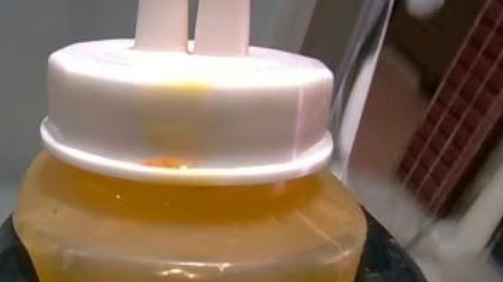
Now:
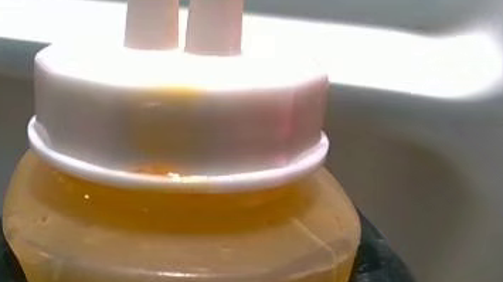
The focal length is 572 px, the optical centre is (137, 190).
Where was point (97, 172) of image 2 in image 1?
moved
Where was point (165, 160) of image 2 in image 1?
moved
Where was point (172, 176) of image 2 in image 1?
moved
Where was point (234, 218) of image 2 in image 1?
moved
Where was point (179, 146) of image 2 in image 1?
moved
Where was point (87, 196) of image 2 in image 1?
moved
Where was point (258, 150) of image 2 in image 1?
moved
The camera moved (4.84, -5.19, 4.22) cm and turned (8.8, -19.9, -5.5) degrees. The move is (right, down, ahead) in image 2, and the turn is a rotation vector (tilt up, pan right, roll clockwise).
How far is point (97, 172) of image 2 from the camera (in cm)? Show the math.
Same point in image 1: it moved, so can't triangulate
Depth by eye: about 6.1 cm
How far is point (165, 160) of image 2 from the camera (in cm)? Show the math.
Same point in image 1: it moved, so can't triangulate
Depth by eye: about 5.9 cm
